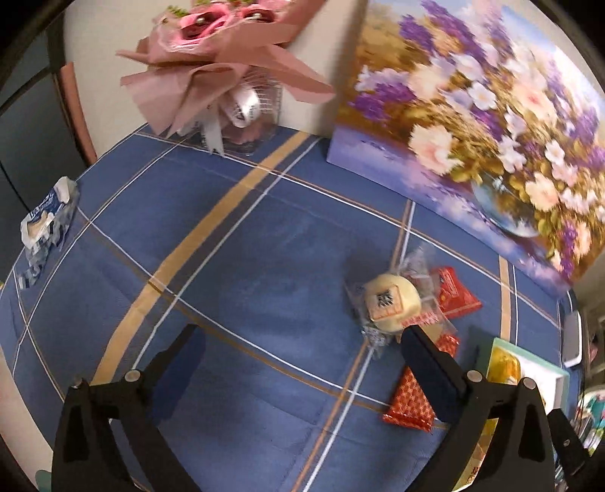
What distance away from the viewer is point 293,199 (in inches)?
11.95

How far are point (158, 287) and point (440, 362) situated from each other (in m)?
0.256

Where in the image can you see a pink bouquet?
(212,64)

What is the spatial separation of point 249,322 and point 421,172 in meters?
0.309

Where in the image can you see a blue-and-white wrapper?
(47,220)

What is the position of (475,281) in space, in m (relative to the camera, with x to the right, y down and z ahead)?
(0.249, 0.030, 0.264)

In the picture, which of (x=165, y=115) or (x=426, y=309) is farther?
(x=165, y=115)

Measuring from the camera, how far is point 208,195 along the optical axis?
294 mm

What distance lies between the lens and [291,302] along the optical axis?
22.8 centimetres

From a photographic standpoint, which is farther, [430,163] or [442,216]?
[442,216]

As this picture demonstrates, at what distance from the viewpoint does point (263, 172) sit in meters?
0.329

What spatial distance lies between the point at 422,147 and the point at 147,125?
60.5 centimetres

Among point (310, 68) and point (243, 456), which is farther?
point (310, 68)

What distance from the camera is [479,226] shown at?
11.61 inches

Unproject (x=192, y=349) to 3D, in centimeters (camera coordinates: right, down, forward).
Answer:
(-4.6, 3.8, 8.6)

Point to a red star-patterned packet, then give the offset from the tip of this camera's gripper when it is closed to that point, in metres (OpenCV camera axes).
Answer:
(410, 401), offset (0.104, 0.099, 0.042)

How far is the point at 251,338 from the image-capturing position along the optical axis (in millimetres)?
205

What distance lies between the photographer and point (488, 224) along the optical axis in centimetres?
28.4

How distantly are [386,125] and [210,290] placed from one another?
0.315m

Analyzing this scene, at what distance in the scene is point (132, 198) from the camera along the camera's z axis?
0.924ft
